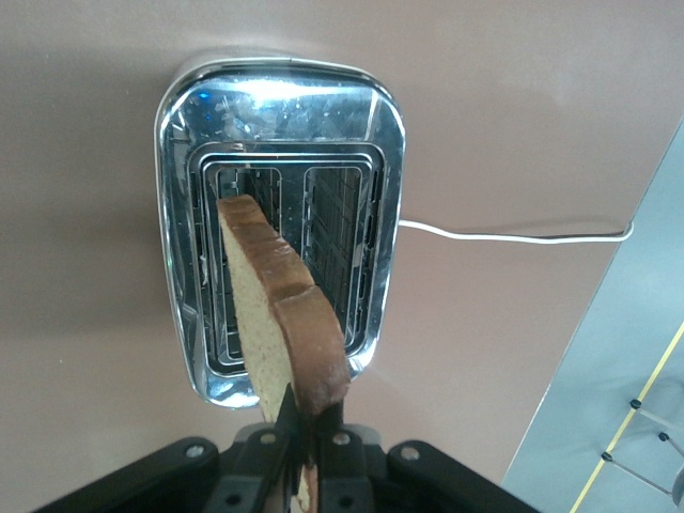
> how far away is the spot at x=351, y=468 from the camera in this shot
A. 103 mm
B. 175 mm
A. 103 mm
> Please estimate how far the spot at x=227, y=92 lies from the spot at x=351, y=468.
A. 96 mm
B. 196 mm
B. 196 mm
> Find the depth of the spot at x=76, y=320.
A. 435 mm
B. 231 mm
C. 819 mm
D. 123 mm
A. 435 mm
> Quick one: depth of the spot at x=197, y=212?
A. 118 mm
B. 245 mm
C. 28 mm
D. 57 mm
B. 245 mm
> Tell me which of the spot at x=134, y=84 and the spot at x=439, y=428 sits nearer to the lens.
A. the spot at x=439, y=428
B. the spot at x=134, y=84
B. the spot at x=134, y=84
